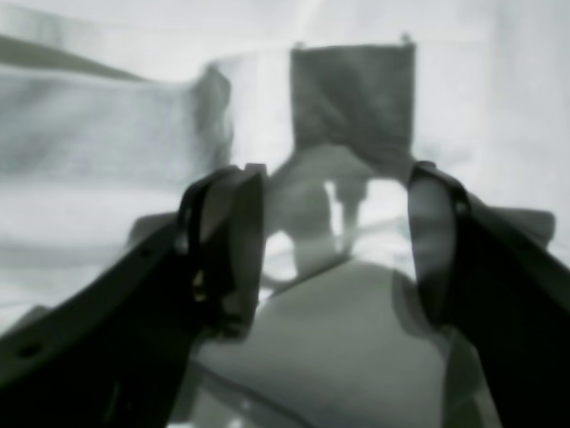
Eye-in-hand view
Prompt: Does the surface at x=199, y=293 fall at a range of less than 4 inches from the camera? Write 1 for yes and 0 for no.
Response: 1

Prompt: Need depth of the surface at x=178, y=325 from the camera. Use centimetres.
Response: ~8.6 centimetres.

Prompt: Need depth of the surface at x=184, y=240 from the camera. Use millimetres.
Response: ~84 millimetres.

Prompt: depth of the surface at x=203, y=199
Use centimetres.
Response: ~8.6 centimetres.

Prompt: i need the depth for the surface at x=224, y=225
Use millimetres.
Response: ~86 millimetres.

